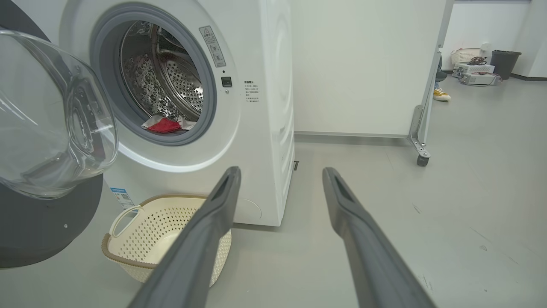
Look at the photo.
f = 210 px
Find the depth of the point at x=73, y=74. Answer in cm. 38.1 centimetres
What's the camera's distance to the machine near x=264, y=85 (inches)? 17.8 inches
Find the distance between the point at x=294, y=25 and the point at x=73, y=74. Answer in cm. 84.5 centimetres
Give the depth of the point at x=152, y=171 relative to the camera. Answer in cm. 64.0 centimetres
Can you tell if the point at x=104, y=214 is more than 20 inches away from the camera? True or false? True
